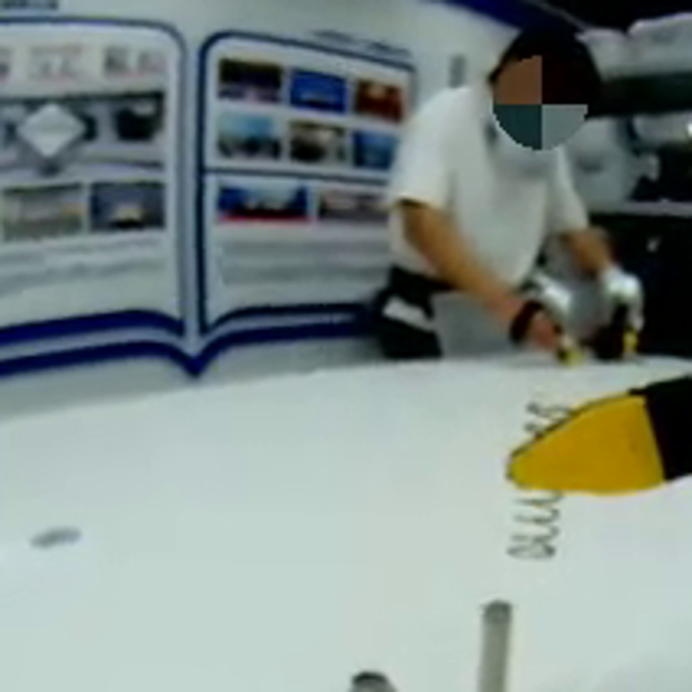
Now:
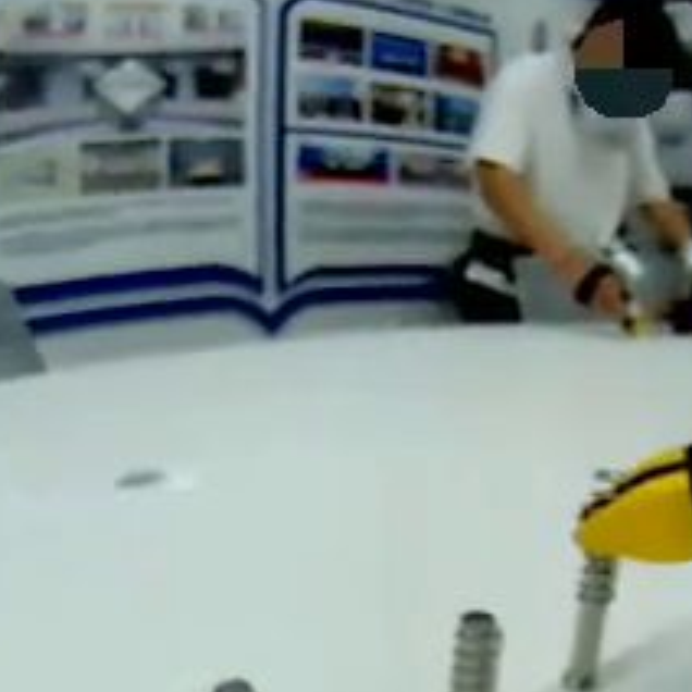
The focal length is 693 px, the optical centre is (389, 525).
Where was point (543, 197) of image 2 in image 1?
[463, 232]
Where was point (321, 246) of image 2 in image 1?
[242, 287]
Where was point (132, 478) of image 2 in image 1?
[47, 537]
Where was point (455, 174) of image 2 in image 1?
[374, 210]
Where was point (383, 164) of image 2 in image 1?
[303, 202]
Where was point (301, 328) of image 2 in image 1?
[224, 370]
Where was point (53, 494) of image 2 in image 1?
out of view
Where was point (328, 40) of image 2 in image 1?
[247, 79]
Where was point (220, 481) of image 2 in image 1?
[134, 536]
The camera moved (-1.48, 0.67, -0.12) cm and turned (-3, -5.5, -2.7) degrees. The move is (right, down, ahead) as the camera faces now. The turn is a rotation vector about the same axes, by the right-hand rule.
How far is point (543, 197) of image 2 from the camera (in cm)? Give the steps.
In image 1: (463, 232)
Lens distortion: too large to triangulate
Estimated depth ≈ 141.7 cm
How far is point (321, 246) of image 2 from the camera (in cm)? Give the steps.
In image 1: (242, 287)
Lens distortion: too large to triangulate
Estimated depth ≈ 231.3 cm
